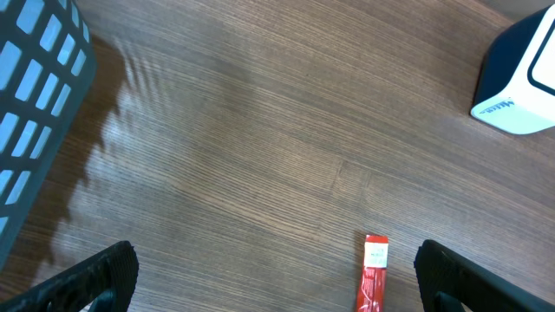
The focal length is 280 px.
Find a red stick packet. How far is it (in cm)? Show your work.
Pixel: (376, 243)
Opposite edges: (362, 273), (385, 275)
Span in pixels = √((385 − 362)² + (275 − 273)²) = 23 px
Actual span ≈ 2.6 cm
Depth = focal length × actual span / span in pixels = 280 × 2.6 / 23 = 31.7 cm
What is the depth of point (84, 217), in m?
0.264
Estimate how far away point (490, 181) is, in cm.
35.1
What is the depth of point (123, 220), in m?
0.270
